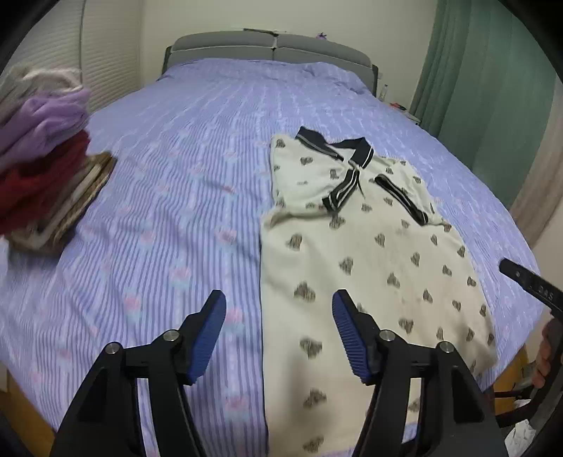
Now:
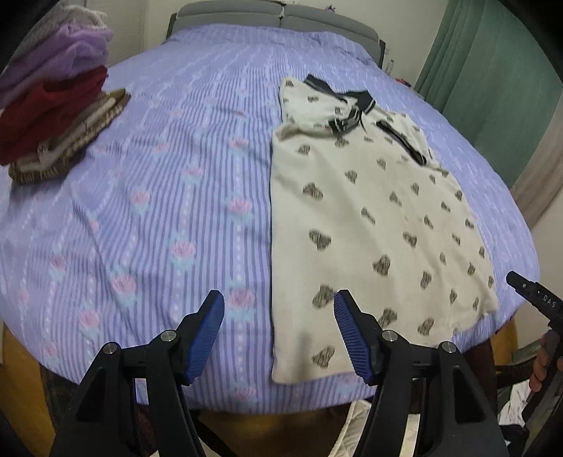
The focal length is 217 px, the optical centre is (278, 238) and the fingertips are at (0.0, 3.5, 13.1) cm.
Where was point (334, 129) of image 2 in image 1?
[328, 208]
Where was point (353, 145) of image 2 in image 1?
[349, 222]
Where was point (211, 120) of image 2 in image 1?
[197, 198]
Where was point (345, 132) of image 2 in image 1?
[340, 207]
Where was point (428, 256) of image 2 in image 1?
[424, 338]
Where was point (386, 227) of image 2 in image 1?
[381, 318]
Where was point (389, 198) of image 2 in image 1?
[387, 281]
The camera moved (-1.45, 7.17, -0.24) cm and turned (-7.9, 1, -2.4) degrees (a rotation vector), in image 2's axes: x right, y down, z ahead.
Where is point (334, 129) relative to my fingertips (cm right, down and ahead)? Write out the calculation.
Same point in image 1: (328, 208)
Lens distortion: too large to triangulate
Depth by eye ~ 25.3 cm
Right of the camera ~ 7.4 cm
Down from the camera ~ -14.3 cm
Offset = (right, down, depth) - fingertips = (7.4, -14.3, 25.3) - (0.0, 3.5, 13.1) = (7.4, -17.8, 12.2) cm
Is that point where the fingertips would close? no
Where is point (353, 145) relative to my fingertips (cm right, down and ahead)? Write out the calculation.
Same point in image 1: (349, 222)
Lens distortion: too large to triangulate
Depth by eye ~ 25.5 cm
Right of the camera ~ 9.8 cm
Down from the camera ~ -12.4 cm
Offset = (right, down, depth) - fingertips = (9.8, -12.4, 25.5) - (0.0, 3.5, 13.1) = (9.8, -15.9, 12.4) cm
Is that point where the fingertips would close? no
